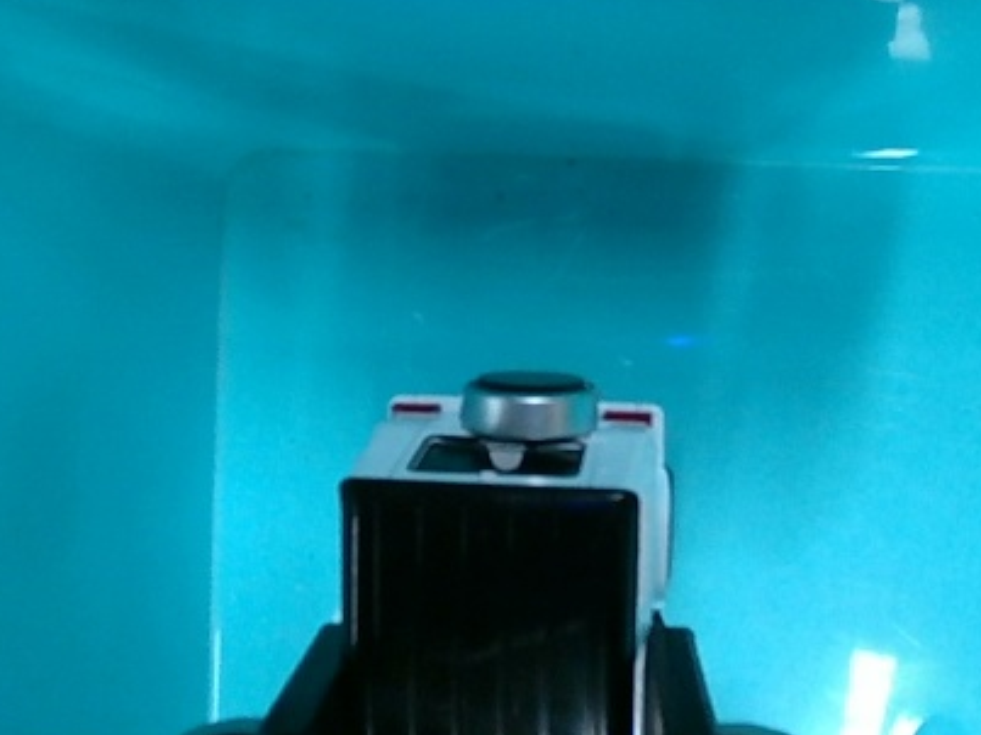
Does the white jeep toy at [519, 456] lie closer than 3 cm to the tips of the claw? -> no
